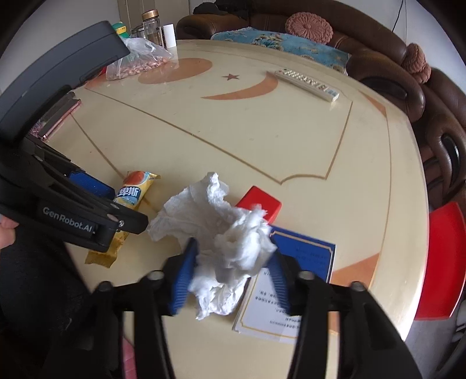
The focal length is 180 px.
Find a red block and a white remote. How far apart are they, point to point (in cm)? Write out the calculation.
Red block: at (254, 196), depth ≈ 14.0 cm
White remote: at (305, 82), depth ≈ 28.6 cm
Offset in the image plane ≈ 26.6 cm
Depth offset = 28.6 − 14.0 = 14.6 cm
Distance = √(offset in the image plane² + depth offset²) = √(26.6² + 14.6²) = 30.3 cm
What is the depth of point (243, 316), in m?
0.103
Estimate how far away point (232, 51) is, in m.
0.447
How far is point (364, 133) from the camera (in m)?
0.240
